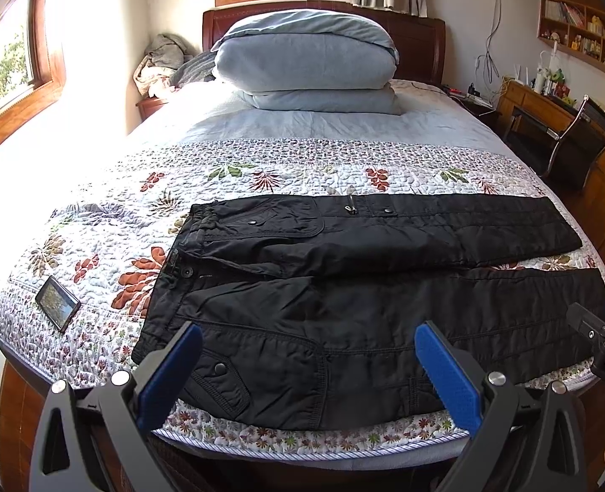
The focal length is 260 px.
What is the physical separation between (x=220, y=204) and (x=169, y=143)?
503 mm

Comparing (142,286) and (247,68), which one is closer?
(142,286)

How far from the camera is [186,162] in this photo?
67.6 centimetres

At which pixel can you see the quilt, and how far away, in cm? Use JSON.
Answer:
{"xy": [110, 229], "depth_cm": 46.6}

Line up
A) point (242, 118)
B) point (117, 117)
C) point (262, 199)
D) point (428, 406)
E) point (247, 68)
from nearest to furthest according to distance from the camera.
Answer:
point (428, 406)
point (262, 199)
point (247, 68)
point (242, 118)
point (117, 117)

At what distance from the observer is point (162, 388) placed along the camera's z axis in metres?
0.073

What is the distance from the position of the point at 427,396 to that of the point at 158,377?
0.992 feet

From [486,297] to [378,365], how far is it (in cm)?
21.5

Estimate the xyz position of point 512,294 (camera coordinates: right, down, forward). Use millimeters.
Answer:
(355, 80, 327)

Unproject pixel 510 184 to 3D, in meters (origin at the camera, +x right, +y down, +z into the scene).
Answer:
(0.633, -0.196, 0.584)

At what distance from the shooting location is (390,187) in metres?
0.583

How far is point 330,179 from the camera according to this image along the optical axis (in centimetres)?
61.5

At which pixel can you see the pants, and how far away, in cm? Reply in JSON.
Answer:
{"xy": [350, 314], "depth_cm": 33.2}

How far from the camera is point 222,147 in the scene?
0.737 metres

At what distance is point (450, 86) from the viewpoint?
1562mm

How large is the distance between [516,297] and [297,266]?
378 millimetres

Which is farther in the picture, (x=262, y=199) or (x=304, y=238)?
(x=262, y=199)

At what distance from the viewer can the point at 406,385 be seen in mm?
260

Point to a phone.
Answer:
(58,304)

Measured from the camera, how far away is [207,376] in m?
0.266
